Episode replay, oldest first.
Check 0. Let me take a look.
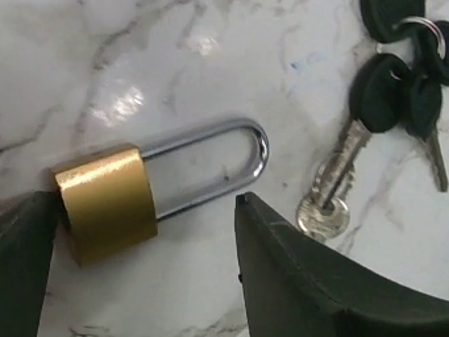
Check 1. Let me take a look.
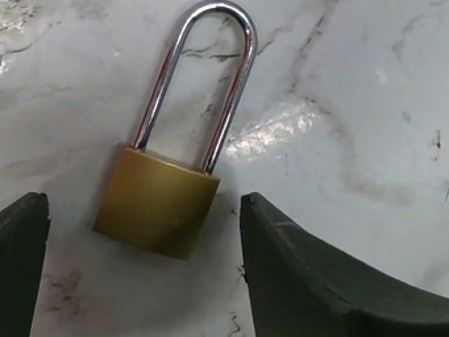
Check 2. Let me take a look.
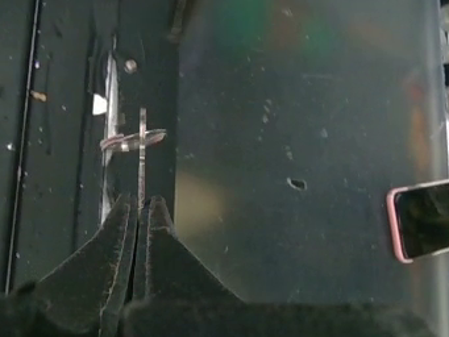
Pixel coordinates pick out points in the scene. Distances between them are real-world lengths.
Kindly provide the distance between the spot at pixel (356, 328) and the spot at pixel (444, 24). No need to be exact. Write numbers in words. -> Seventy-four centimetres
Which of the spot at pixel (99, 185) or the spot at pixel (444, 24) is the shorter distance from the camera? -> The spot at pixel (99, 185)
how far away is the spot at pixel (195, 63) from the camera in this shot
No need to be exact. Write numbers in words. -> Forty-five centimetres
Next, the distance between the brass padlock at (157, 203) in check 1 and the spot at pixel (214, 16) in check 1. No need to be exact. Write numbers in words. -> Six centimetres
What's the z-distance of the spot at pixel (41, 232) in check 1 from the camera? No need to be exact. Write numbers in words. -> Fourteen centimetres
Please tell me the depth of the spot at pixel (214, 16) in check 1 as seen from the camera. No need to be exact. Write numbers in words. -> Fifteen centimetres
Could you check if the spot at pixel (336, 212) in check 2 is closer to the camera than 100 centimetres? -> Yes
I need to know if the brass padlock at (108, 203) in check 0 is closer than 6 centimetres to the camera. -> No
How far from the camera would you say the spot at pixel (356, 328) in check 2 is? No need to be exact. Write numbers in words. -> Three centimetres
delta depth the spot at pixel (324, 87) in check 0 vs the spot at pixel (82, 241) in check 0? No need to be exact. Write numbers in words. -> Four centimetres
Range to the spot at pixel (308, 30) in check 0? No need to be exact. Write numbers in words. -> Eighteen centimetres
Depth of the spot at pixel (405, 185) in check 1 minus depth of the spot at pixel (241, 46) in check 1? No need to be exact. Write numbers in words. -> Two centimetres
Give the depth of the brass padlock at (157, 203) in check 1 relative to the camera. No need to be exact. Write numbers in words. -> Fifteen centimetres
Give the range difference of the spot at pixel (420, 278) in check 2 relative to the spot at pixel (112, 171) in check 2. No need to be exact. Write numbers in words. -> Twenty-one centimetres
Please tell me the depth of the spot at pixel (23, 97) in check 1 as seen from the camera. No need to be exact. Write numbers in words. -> Fourteen centimetres
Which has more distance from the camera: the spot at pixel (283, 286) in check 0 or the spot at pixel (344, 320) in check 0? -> The spot at pixel (283, 286) in check 0
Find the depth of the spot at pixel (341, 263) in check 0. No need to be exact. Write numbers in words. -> Ten centimetres
